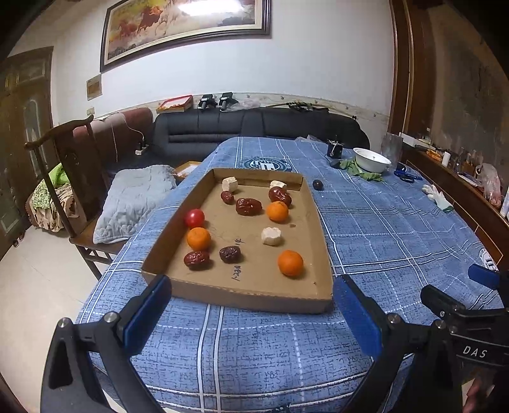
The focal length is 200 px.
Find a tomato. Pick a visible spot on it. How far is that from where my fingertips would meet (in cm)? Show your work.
Where the fingertips would meet: at (251, 269), depth ≈ 13.1 cm
Tomato: at (195, 218), depth ≈ 28.3 cm
Ahead = object depth - fingertip depth = 28.3 - 13.1 = 15.2 cm
Right of the fingertips ≈ -8.3 cm
Down from the fingertips ≈ -3.5 cm
Straight-line distance = √(ahead² + right² + down²) = √(15.2² + (-8.3)² + (-3.5)²) = 17.7 cm
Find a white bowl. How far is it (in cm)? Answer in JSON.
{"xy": [368, 159], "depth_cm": 53.5}
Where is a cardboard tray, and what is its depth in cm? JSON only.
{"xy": [250, 284], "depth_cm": 21.6}
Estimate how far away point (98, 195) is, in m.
0.796
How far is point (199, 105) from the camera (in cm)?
141.8
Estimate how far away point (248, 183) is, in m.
0.427
